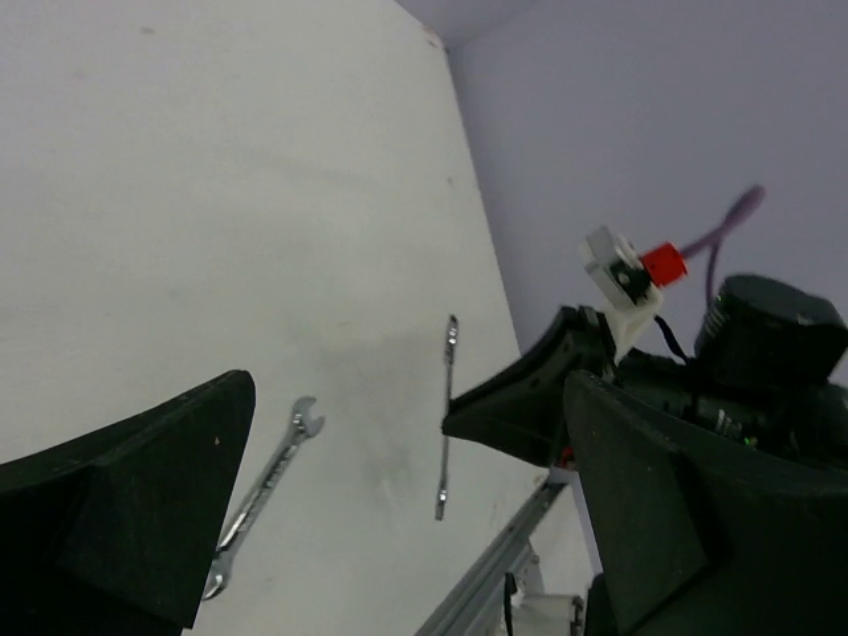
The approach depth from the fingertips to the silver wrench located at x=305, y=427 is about 10.2 cm.
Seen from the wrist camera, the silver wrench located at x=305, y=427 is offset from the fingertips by 8.5 cm to the left.
